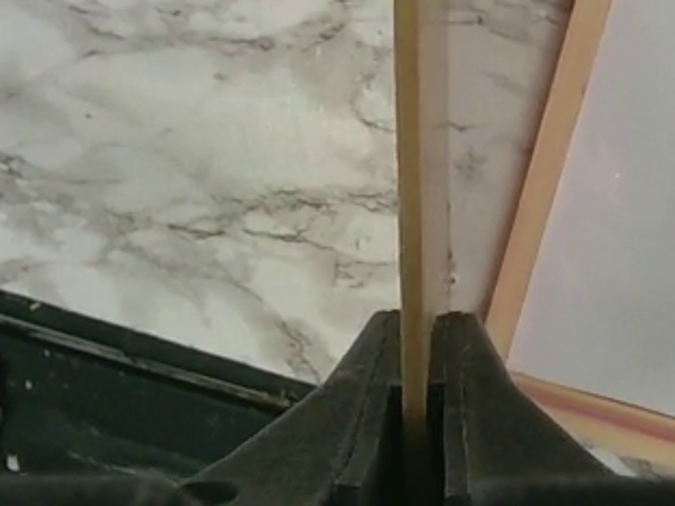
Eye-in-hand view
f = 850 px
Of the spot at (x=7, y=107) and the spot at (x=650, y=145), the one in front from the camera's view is the spot at (x=650, y=145).
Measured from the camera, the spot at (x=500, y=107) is 0.379 m away.
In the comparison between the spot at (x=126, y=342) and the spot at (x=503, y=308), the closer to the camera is the spot at (x=503, y=308).
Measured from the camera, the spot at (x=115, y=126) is 0.442 m away.
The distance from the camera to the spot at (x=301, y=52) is 0.399 m.
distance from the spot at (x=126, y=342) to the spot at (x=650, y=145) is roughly 0.301 m
